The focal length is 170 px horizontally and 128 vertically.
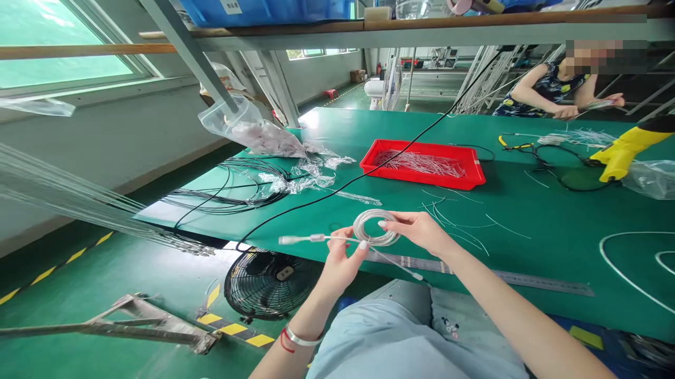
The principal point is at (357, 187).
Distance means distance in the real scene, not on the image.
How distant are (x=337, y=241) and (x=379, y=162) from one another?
1.481 ft

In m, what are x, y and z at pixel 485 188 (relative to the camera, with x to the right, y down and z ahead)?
(0.409, 0.003, 0.544)

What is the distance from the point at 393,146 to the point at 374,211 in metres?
0.50

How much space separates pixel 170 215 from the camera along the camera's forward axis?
0.46m

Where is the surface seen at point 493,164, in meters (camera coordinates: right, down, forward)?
(0.517, -0.122, 0.648)

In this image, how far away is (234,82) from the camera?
0.62 metres

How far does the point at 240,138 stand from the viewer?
55.9cm

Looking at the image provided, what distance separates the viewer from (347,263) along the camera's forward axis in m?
0.25

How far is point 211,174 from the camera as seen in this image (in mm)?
594

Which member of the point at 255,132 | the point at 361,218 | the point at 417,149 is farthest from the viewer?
the point at 417,149

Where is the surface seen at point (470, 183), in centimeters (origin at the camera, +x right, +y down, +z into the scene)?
(32.9, -2.0, 49.5)

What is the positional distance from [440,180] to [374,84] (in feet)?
3.77

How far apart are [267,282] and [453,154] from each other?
1042 mm

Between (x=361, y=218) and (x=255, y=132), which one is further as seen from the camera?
(x=255, y=132)

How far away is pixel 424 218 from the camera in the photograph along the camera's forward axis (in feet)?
0.91

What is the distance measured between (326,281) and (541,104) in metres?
1.32

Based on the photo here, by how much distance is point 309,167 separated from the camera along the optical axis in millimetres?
617

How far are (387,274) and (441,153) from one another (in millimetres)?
592

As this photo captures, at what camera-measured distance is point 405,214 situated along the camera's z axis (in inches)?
11.54

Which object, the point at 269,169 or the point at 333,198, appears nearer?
the point at 333,198

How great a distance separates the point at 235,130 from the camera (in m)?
0.56

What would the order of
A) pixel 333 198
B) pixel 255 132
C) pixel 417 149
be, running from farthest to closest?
pixel 417 149 → pixel 255 132 → pixel 333 198
